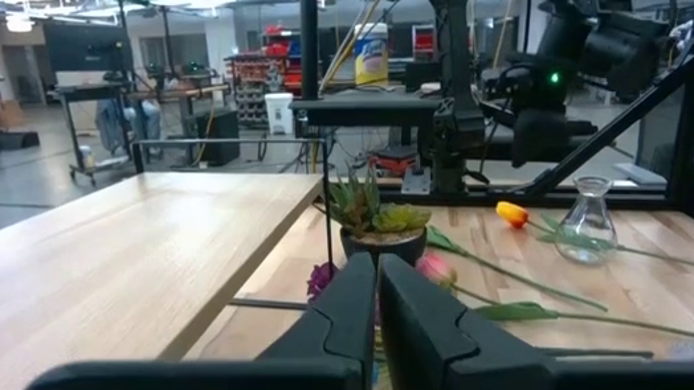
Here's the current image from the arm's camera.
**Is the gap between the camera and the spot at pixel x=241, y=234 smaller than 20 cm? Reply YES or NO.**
NO

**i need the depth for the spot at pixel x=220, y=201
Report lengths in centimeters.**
around 35 cm

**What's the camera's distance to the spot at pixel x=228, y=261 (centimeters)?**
around 24 cm

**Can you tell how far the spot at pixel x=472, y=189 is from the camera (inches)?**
around 31 in

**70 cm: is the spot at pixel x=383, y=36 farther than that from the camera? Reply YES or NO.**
YES

